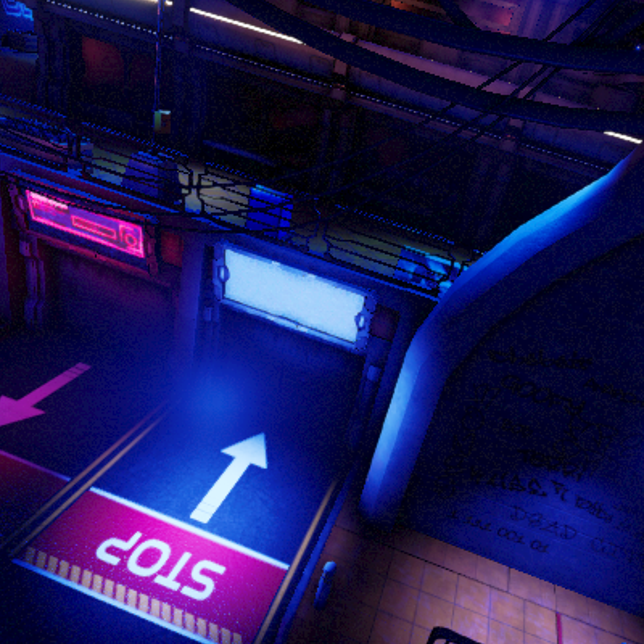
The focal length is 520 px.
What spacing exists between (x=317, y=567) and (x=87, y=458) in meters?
5.51

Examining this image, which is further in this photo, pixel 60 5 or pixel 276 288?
pixel 60 5

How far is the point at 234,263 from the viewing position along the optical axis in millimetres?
11678

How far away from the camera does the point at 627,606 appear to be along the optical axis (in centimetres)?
1012

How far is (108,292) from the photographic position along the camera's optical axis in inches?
583

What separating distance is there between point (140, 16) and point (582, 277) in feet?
49.2

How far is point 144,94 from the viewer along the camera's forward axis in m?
18.2

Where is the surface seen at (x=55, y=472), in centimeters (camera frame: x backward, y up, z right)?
(-1150, -306, -531)

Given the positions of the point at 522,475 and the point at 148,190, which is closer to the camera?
the point at 522,475

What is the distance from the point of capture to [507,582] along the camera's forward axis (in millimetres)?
10431

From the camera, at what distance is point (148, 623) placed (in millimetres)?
9123

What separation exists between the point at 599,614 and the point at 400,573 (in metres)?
4.27

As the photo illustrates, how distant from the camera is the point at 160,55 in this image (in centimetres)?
1191

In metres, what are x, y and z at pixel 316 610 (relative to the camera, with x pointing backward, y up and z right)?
(-9.43, -5.15, -0.03)

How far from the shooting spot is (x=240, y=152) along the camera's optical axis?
16.4m

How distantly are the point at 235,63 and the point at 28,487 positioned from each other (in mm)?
12250

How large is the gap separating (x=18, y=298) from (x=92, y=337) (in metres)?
2.03

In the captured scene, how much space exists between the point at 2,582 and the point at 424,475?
294 inches

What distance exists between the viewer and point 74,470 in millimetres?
11604

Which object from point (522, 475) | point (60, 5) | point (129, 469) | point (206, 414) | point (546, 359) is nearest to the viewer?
point (546, 359)

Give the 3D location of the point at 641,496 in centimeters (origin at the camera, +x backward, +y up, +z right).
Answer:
(-898, -328, 601)

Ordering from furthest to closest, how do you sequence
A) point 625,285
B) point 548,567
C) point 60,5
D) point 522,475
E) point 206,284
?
point 60,5 > point 206,284 > point 548,567 > point 522,475 > point 625,285

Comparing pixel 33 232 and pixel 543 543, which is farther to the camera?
pixel 33 232
